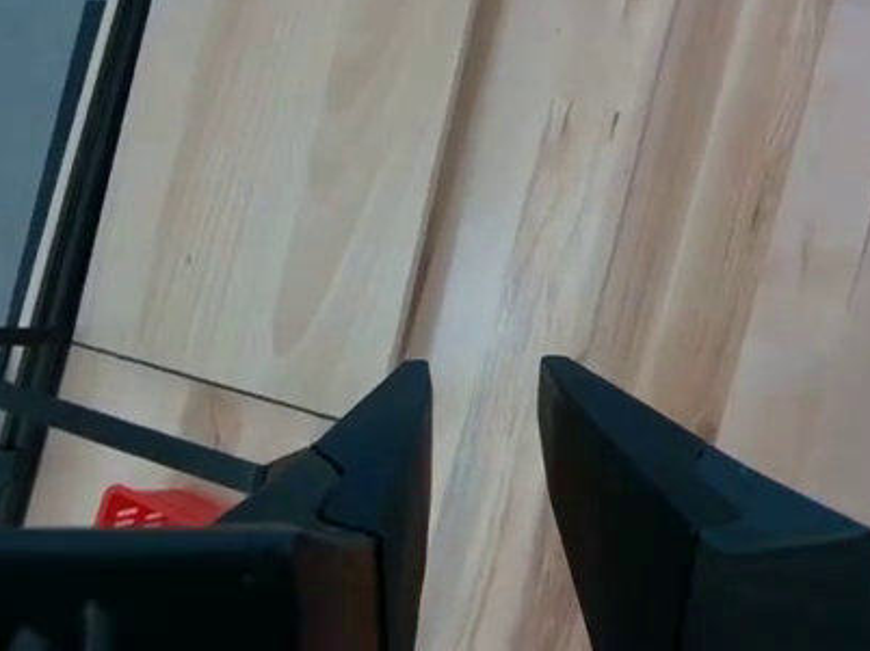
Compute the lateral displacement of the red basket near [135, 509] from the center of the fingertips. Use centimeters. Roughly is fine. 17 to the left
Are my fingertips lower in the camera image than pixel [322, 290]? yes
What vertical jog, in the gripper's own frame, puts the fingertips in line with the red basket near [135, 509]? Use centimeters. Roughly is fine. 21 down
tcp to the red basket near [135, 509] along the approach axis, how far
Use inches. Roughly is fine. 9
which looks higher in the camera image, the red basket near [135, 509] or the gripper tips the gripper tips
